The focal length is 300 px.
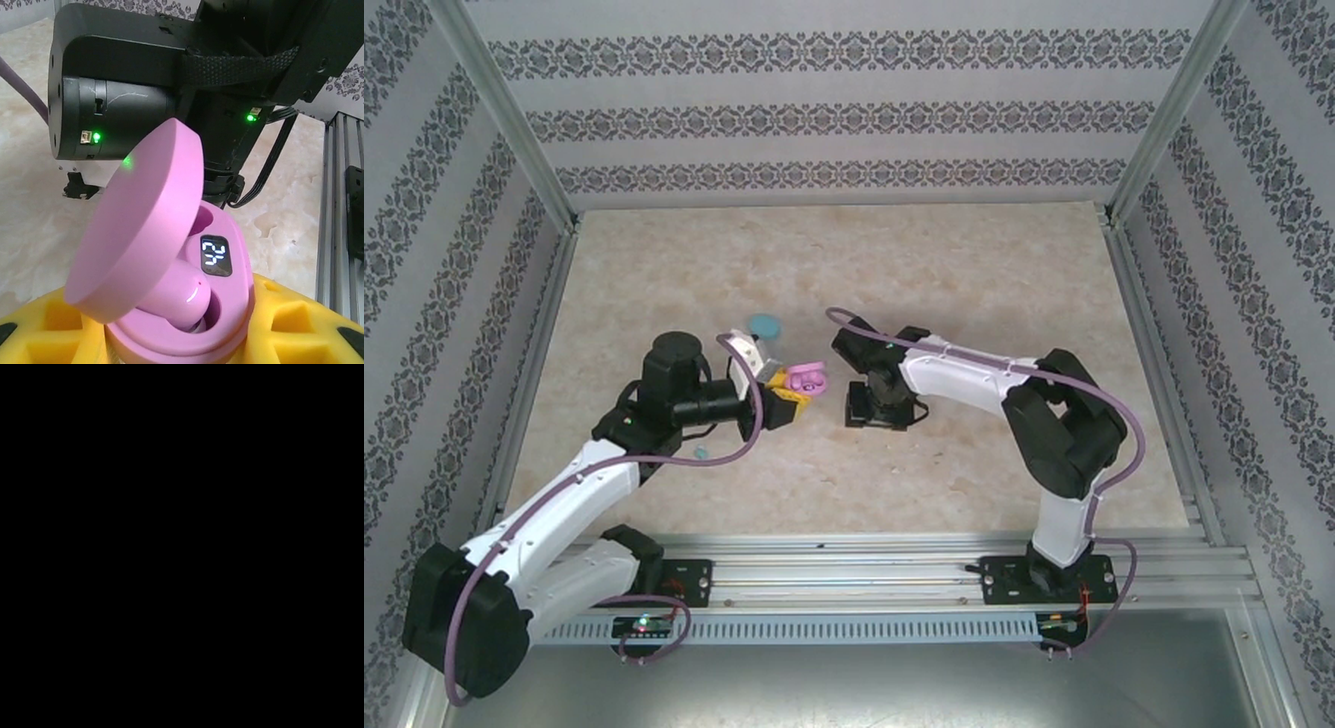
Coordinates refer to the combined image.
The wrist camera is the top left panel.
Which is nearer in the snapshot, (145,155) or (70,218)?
(145,155)

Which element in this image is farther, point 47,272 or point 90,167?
point 47,272

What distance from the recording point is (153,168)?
0.212 feet

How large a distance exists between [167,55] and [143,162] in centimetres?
7.2

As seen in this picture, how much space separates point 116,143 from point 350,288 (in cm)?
35.3

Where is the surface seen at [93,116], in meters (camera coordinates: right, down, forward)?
(-0.038, -0.028, 0.126)

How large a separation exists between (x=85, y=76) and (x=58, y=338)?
9.9 cm

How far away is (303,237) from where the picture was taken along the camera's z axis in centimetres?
39.8

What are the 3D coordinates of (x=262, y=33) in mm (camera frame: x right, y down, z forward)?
(34, -62, 125)

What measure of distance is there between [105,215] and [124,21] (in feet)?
0.324

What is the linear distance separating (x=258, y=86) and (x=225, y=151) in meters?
0.045

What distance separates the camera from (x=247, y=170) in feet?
1.548

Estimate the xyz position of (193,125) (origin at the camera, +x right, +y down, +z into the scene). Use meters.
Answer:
(0.007, -0.032, 0.169)

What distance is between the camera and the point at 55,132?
0.142 m

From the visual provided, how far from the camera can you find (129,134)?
0.450ft

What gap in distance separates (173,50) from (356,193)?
435 millimetres

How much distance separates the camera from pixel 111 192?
81mm

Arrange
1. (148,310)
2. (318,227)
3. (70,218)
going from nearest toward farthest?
1. (148,310)
2. (70,218)
3. (318,227)

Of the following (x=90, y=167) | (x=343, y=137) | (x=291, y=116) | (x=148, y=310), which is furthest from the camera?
(x=343, y=137)

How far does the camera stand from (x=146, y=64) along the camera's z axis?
127 mm

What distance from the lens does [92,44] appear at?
0.373 ft

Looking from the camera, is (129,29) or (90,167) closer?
(129,29)

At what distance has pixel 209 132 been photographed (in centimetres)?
16.7
